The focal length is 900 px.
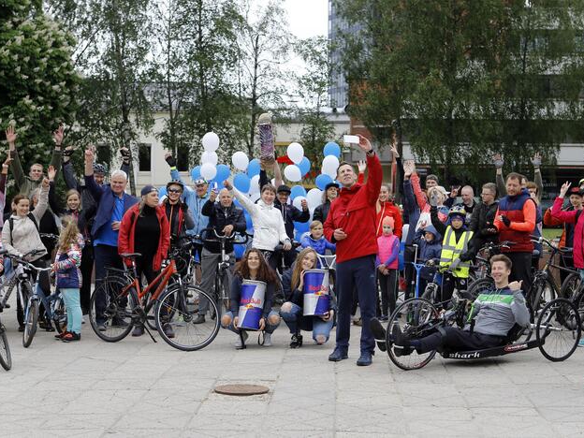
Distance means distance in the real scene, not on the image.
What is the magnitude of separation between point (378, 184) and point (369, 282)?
1.13 m

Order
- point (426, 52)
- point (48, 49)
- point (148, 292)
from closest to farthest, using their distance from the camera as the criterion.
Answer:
point (148, 292) < point (48, 49) < point (426, 52)

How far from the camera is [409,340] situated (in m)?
9.25

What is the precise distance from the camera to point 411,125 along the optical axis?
40421 millimetres

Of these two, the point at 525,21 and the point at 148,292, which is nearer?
the point at 148,292

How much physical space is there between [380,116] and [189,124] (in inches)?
348

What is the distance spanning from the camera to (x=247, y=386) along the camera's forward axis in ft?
27.3

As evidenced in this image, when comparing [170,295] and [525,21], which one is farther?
[525,21]

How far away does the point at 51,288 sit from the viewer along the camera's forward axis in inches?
503

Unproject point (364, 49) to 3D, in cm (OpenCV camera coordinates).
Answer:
(357, -835, 4429)

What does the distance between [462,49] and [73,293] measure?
101ft

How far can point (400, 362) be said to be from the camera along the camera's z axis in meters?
9.41

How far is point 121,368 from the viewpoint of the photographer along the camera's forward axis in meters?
9.48

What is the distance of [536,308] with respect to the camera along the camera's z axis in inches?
444

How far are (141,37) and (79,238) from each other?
30050 mm

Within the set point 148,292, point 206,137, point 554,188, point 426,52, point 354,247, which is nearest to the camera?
point 354,247

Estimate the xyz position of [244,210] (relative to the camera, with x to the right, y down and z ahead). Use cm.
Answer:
(-74, -14, 1416)

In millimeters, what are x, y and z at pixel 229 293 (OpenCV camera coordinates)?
(-801, 958, 11623)

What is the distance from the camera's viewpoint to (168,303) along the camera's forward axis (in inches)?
431

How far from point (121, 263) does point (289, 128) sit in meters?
36.6

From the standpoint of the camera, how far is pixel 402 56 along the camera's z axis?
39928 mm

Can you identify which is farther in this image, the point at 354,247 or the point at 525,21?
the point at 525,21

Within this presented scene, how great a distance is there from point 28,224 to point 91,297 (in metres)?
1.32
